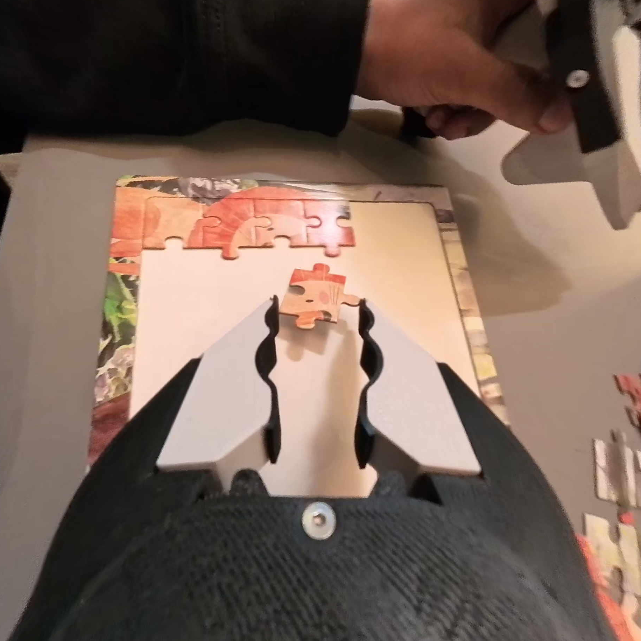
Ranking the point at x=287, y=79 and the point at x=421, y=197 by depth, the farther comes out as the point at x=421, y=197.
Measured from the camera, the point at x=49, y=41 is 5.8 in away.
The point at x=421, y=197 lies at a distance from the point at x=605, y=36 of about 4.1 in.
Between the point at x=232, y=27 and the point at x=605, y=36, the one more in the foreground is the point at x=605, y=36.
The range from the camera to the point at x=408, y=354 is 3.7 in.
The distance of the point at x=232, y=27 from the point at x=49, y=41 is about 3.7 in.
